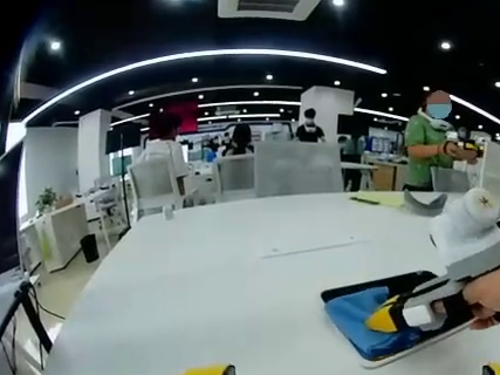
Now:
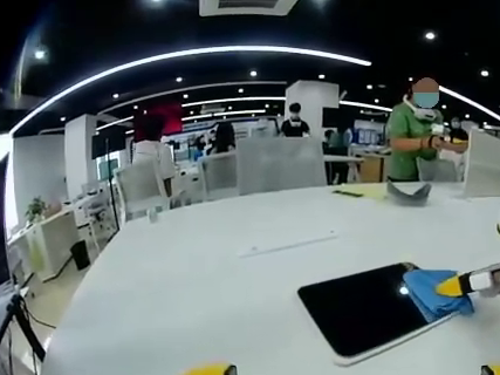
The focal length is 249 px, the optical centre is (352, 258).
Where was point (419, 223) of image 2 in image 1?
[437, 232]
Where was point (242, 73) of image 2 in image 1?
[259, 76]
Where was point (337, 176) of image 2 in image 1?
[350, 183]
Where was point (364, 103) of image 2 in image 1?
[378, 111]
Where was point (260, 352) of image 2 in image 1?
[281, 353]
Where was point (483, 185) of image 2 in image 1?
[496, 197]
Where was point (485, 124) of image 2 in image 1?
[497, 136]
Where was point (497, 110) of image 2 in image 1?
out of view
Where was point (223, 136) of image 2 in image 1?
[240, 138]
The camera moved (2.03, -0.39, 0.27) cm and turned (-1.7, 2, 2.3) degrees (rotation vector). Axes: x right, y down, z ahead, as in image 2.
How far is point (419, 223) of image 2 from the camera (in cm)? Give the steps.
Match in image 1: (437, 232)
Lens distortion: small
Corrected for the turn = (437, 232) rotated by (1.7, -2, -2.3) degrees = (426, 222)
Shift in x = 426 - 419 = 7 px, too small to triangulate
Depth by eye ≈ 72.4 cm
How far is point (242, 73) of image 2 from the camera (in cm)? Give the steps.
Match in image 1: (259, 76)
Lens distortion: too large to triangulate
Depth by eye ≈ 400.5 cm
